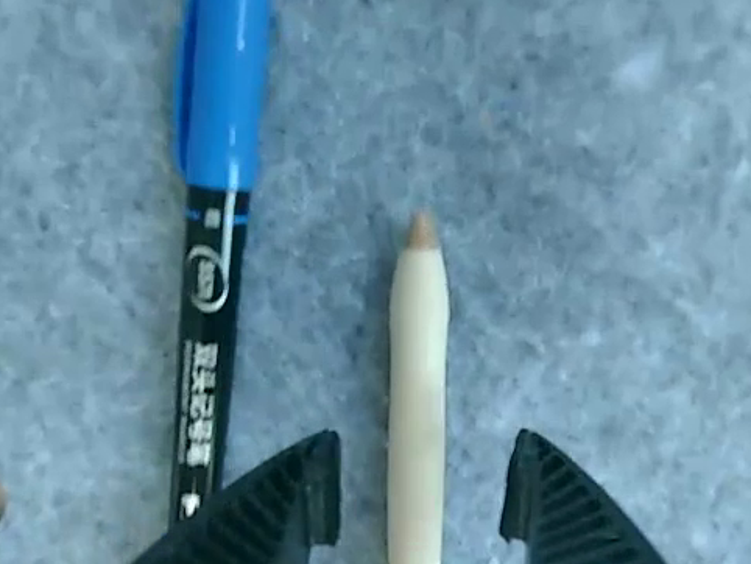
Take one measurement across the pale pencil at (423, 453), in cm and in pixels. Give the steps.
Physical size ≈ 1.1 cm
Edges: (387, 452), (444, 454)
Apparent size = √((444 - 387)² + (454 - 452)²) = 57 px
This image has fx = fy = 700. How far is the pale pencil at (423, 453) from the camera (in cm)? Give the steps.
Distance from the camera = focal length × physical size / apparent size = 700 × 1.1 / 57 = 13.5 cm
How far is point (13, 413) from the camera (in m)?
0.139
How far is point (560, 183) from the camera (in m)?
0.128
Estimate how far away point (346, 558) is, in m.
0.146
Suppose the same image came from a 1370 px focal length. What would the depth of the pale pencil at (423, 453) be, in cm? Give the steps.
Distance from the camera = focal length × physical size / apparent size = 1370 × 1.1 / 57 = 26.4 cm
